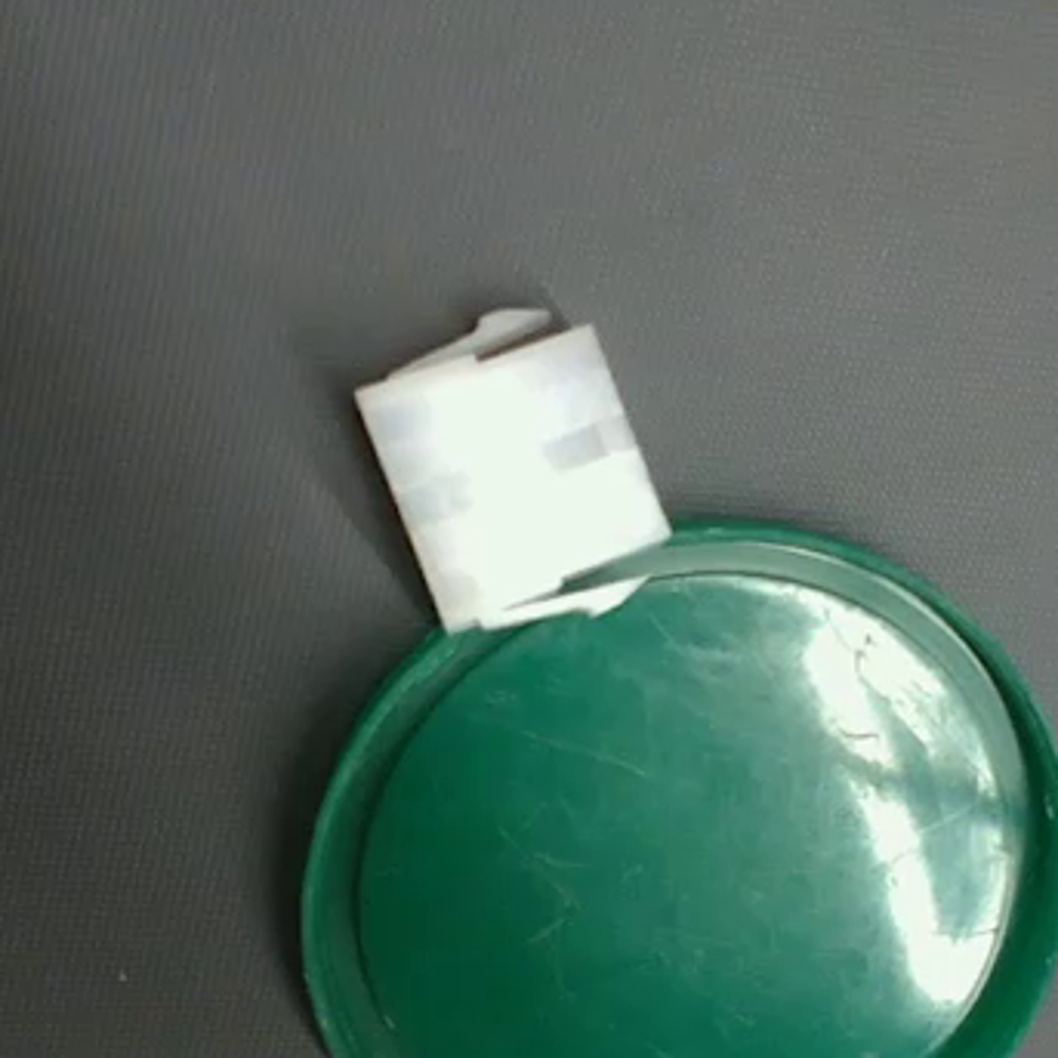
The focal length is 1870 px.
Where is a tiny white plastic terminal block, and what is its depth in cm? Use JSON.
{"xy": [510, 458], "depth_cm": 18.5}
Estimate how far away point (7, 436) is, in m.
0.19
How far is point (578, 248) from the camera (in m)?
0.20
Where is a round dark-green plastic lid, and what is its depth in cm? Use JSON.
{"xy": [689, 886], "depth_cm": 21.4}
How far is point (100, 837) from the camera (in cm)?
20.6
